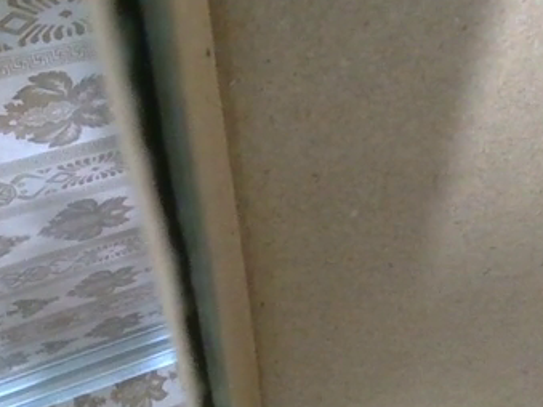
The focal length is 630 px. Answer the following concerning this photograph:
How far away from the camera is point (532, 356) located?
0.428ft

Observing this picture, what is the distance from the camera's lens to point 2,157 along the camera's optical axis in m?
0.36

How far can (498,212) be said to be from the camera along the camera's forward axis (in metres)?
0.11

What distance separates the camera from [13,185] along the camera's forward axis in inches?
15.42

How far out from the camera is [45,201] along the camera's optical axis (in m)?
0.42

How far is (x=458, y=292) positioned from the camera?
4.63 inches

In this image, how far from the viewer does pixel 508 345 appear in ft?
0.42

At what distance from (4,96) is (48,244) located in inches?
7.37

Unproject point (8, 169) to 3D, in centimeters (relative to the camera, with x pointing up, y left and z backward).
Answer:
(2.1, 16.0, -37.5)

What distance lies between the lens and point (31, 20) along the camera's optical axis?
0.931 ft

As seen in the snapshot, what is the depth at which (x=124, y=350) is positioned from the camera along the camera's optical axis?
30.31 inches

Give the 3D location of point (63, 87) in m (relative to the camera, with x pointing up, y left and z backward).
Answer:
(0.061, 0.110, -0.331)

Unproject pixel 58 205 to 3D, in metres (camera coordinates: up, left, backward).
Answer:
(-0.002, 0.151, -0.436)
